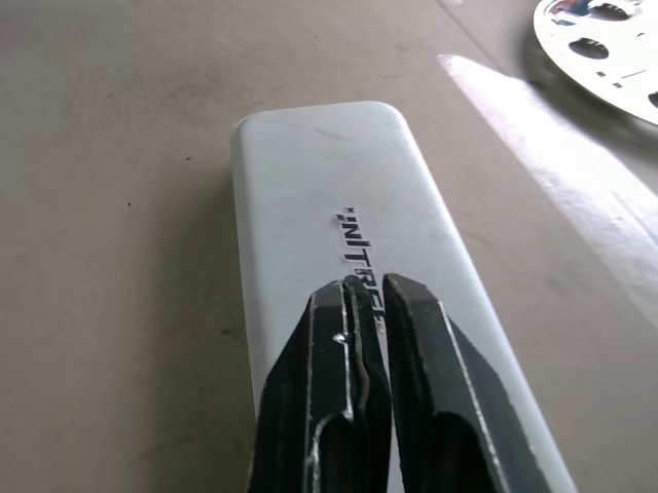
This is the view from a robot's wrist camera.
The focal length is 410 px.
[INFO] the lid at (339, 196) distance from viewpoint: 14.4 cm.
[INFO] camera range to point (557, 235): 17.4 cm.
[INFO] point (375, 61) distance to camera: 23.6 cm.
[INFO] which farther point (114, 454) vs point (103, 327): Point (103, 327).
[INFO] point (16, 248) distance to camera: 16.9 cm.
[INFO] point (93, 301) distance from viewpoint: 15.7 cm.
